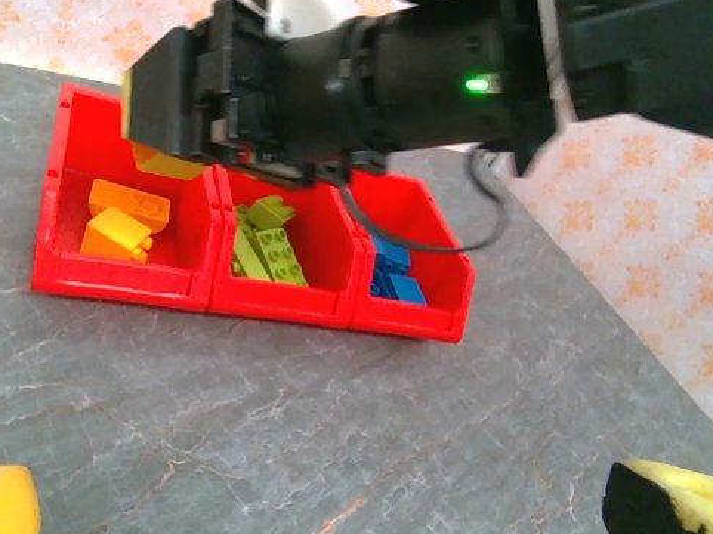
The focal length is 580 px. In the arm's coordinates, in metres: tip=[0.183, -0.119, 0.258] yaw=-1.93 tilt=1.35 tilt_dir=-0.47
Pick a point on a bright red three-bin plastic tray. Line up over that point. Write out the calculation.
Bright red three-bin plastic tray: pixel (187, 275)
Spot straight below the gripper: below the picture
Error right in the picture ≈ -0.006 m
Error up in the picture ≈ 0.270 m
Picture right, in the arm's axes = (cos(yaw), sin(yaw)) = (cos(-1.93), sin(-1.93)) = (-0.352, -0.936)
Picture up, in the arm's axes = (-sin(yaw), cos(yaw)) = (0.936, -0.352)
Move = error right · picture right + error up · picture up = -0.006 · (-0.352, -0.936) + 0.270 · (0.936, -0.352) = (0.255, -0.089) m
New position = tip + move = (0.183, -0.119) + (0.255, -0.089) = (0.438, -0.208) m
Distance to move = √(0.255² + (-0.089)²) = 0.270 m
Lined up already (within 0.02 m)? 0.270 ≥ 0.02, so no
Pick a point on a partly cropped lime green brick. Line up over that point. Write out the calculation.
Partly cropped lime green brick: pixel (272, 246)
Spot straight below the gripper: below the picture
Error right in the picture ≈ 0.058 m
Error up in the picture ≈ 0.347 m
Picture right, in the arm's axes = (cos(yaw), sin(yaw)) = (cos(-1.93), sin(-1.93)) = (-0.352, -0.936)
Picture up, in the arm's axes = (-sin(yaw), cos(yaw)) = (0.936, -0.352)
Move = error right · picture right + error up · picture up = 0.058 · (-0.352, -0.936) + 0.347 · (0.936, -0.352) = (0.304, -0.176) m
New position = tip + move = (0.183, -0.119) + (0.304, -0.176) = (0.487, -0.295) m
Distance to move = √(0.304² + (-0.176)²) = 0.351 m
Lined up already (within 0.02 m)? 0.351 ≥ 0.02, so no
